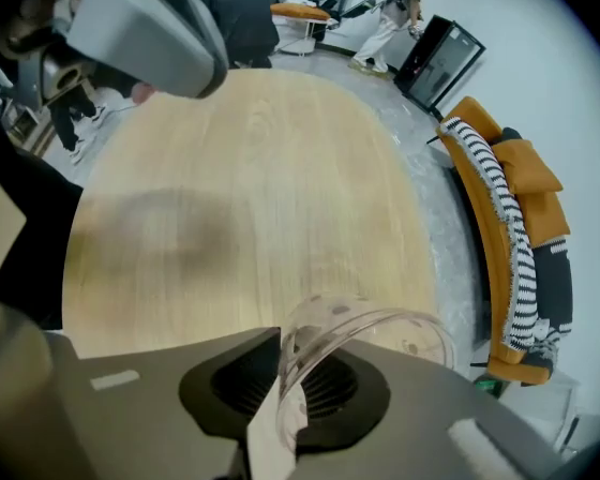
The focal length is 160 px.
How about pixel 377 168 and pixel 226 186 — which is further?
pixel 377 168

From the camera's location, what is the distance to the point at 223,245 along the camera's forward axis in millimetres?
131

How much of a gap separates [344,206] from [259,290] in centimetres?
11.5

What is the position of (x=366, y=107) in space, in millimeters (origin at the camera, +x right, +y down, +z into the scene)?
(120, -232, 235)

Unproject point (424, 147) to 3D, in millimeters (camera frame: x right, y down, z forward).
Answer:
(894, -667, 937)

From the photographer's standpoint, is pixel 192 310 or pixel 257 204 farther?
pixel 257 204

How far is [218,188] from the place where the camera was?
146 mm

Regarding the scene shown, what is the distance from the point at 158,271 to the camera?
0.112 m

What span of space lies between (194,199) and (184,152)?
0.232 feet

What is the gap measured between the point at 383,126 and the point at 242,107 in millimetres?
215

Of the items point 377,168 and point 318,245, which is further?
point 377,168

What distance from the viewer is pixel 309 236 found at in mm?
148

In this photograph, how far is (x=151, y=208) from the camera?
12.7 cm

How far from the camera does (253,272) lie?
130 millimetres

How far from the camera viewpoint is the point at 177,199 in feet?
0.442

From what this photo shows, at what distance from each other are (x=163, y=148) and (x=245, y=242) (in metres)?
0.168

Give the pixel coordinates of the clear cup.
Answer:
(364, 329)

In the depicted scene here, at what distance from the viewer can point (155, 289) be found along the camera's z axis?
0.353 ft
